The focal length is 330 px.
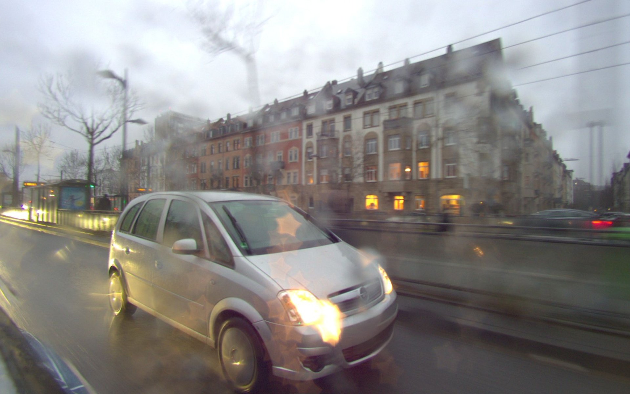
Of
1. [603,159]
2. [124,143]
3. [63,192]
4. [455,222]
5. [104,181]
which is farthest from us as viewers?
[104,181]

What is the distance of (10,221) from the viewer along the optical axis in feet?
93.4

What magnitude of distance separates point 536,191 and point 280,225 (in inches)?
2465

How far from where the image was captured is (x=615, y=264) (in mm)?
3379

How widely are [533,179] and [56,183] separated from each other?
192 ft

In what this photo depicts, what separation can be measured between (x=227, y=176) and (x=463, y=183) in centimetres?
4313

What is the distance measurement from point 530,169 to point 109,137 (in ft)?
177

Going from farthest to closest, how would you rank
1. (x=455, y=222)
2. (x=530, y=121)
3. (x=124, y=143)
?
(x=530, y=121) > (x=455, y=222) > (x=124, y=143)

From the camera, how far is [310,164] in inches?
1942

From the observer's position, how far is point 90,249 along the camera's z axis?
1084 cm

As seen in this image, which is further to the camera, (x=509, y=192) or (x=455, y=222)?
(x=509, y=192)

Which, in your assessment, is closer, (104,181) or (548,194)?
(104,181)

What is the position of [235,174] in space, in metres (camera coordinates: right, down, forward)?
(-14.01, -3.87, 61.56)

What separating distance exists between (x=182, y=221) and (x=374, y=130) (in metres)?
40.7

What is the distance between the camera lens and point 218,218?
4540mm

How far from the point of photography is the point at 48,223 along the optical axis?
67.5 ft

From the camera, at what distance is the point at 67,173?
5672cm

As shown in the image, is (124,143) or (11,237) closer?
(124,143)

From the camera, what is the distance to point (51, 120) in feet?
54.3

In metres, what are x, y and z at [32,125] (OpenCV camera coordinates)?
(-22.29, -5.45, 26.25)

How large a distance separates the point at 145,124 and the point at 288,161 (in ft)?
128

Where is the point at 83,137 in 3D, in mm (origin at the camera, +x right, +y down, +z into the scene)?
(-11339, -2847, 16389)

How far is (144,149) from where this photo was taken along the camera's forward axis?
34.9 meters
